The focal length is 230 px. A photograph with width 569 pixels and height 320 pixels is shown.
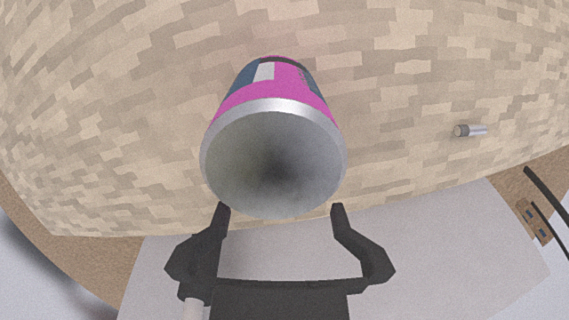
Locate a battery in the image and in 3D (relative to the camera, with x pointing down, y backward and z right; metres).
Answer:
[470, 130], at (-0.035, -0.207, 0.217)

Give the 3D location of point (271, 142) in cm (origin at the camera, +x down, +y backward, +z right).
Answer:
(-0.7, -9.9, -0.6)

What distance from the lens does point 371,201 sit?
28.4cm

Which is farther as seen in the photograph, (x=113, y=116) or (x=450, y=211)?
(x=450, y=211)

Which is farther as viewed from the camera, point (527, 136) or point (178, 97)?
point (527, 136)

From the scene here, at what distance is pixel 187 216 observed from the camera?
291mm

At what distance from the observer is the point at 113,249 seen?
1.71 metres

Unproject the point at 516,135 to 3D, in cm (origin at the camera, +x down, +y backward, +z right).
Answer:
(-3.8, -22.7, 35.7)

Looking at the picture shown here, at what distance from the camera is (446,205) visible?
0.61 meters

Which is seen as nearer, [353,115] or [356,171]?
[353,115]

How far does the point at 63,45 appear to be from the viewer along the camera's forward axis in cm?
14.3

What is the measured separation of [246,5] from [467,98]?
246 millimetres

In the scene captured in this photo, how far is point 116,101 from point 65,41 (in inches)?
3.89

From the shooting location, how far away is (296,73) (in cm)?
13.4

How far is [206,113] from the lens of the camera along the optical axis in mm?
206

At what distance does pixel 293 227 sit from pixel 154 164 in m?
0.54

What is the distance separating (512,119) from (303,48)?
31.3cm

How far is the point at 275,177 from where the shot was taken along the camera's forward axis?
0.11m

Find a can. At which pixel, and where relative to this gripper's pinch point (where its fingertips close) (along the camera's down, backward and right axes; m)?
(273, 143), offset (-0.041, 0.058, -0.002)
